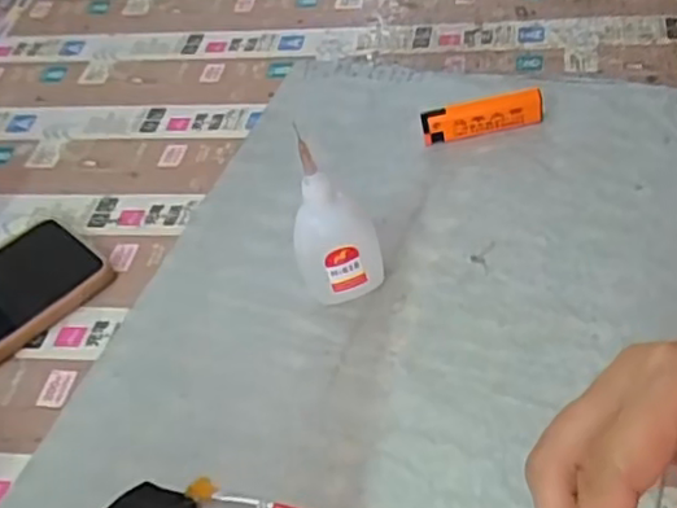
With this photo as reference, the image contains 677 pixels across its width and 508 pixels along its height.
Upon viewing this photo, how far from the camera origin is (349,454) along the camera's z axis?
36.7 centimetres

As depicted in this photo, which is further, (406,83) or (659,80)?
(406,83)

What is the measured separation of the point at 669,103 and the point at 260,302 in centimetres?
29.6

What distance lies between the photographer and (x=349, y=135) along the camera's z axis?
0.53 meters

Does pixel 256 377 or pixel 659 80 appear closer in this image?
pixel 256 377

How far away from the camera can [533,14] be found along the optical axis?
580 mm

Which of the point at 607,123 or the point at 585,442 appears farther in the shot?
the point at 607,123

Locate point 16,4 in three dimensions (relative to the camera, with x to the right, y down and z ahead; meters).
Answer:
(-0.280, -0.219, 0.730)

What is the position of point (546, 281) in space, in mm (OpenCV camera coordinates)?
(116, 16, 409)

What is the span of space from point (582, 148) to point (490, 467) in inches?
9.23

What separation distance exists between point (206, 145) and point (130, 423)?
223 millimetres

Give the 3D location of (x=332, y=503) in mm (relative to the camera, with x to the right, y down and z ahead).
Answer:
(-2, 116, 347)

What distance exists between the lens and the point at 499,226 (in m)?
0.44

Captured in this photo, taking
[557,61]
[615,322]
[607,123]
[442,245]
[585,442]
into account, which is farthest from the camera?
[557,61]

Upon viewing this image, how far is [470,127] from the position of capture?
49.6cm

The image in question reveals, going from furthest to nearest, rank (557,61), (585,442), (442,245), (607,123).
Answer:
1. (557,61)
2. (607,123)
3. (442,245)
4. (585,442)

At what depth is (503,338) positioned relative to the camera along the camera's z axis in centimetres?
38.8

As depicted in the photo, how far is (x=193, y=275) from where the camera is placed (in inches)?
18.39

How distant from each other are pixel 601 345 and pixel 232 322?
8.02 inches

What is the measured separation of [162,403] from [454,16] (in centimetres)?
37.5

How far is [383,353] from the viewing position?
40.1 centimetres

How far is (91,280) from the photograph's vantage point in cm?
47.4

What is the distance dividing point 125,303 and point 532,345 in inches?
9.58
